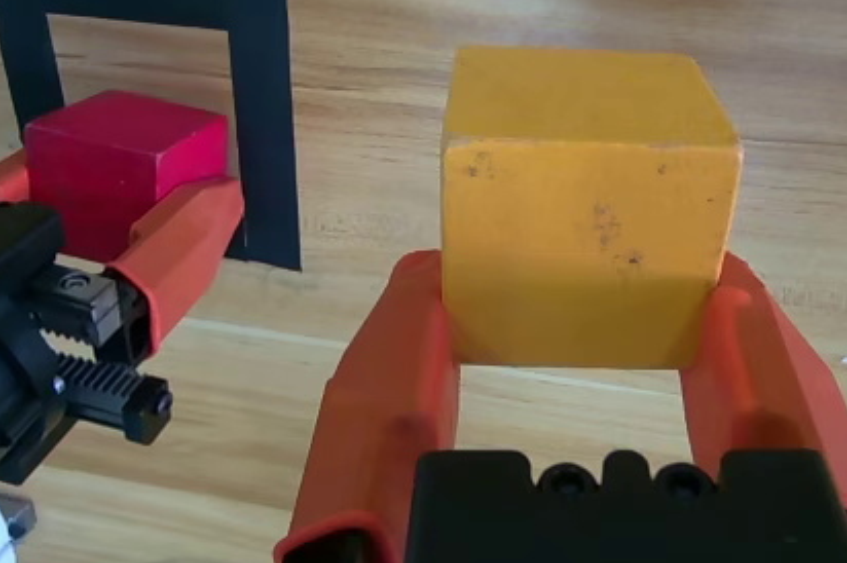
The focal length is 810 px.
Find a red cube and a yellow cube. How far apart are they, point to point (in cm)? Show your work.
Red cube: pixel (107, 157), depth: about 22.1 cm
Yellow cube: pixel (591, 163), depth: about 11.6 cm
Difference across the image: about 12.6 cm
Depth difference = 22.1 - 11.6 = 10.5 cm
Straight-line distance = sqrt(difference across the image^2 + depth difference^2) = sqrt(12.6^2 + 10.5^2) = 16.4 cm
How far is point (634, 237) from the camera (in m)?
0.123
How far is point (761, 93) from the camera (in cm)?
23.1
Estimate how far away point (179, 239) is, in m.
0.217
